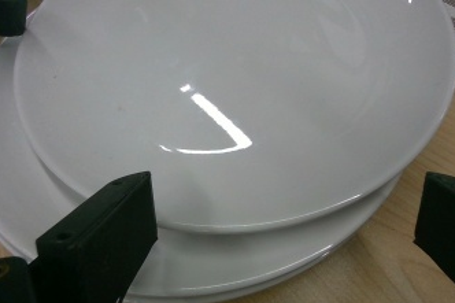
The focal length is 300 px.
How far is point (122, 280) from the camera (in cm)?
6.9
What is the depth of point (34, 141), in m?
0.10
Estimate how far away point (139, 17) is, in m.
0.16
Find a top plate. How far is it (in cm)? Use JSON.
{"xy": [273, 100], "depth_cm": 13.6}
